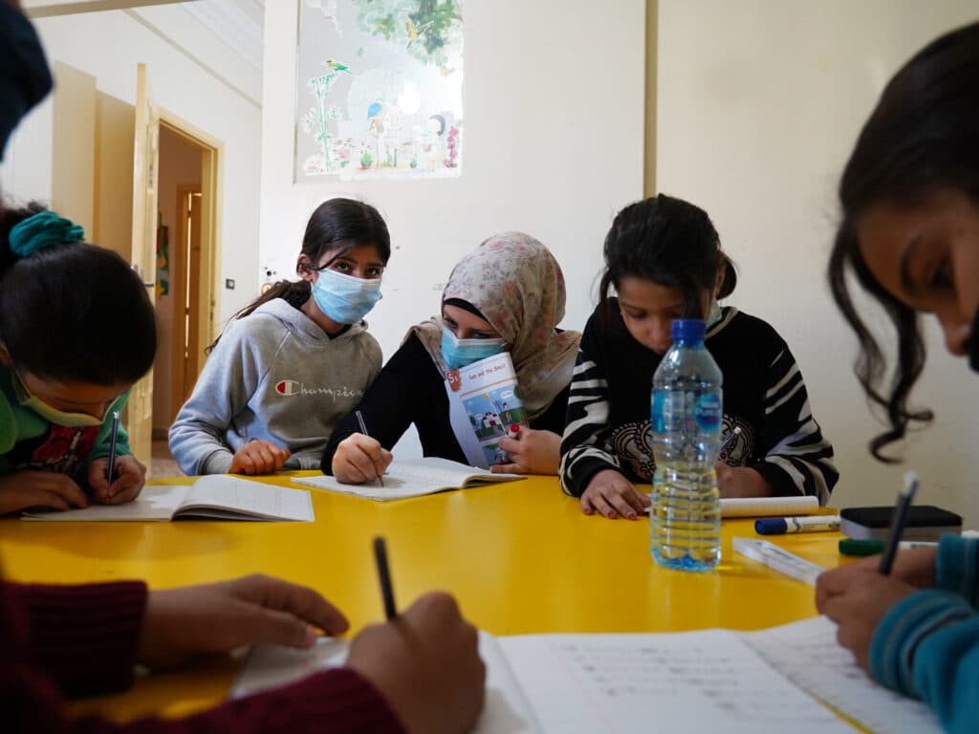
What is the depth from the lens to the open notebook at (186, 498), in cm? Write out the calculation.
Opposite edges: (23, 516), (314, 516)
True size parallel to the image plane ≈ 39.0 cm
Size in pixels = 314 − 23 = 291 px
Focal length ≈ 740 px
Depth = focal length × true size ÷ size in pixels = 740 × 39.0 ÷ 291 = 99.2 cm
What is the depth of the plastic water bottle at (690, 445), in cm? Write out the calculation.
Opposite edges: (685, 318), (685, 570)
True size parallel to the image plane ≈ 27.6 cm
Size in pixels = 570 − 318 = 252 px
Depth = focal length × true size ÷ size in pixels = 740 × 27.6 ÷ 252 = 81.0 cm
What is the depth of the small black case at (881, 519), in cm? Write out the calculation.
Opposite edges: (840, 522), (962, 522)
True size parallel to the image plane ≈ 14.1 cm
Size in pixels = 962 − 840 = 122 px
Depth = focal length × true size ÷ size in pixels = 740 × 14.1 ÷ 122 = 85.5 cm
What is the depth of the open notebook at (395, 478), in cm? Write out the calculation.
Opposite edges: (292, 481), (522, 478)
True size parallel to the image plane ≈ 39.4 cm
Size in pixels = √((522 − 292)² + (481 − 478)²) = 230 px
Depth = focal length × true size ÷ size in pixels = 740 × 39.4 ÷ 230 = 126.8 cm
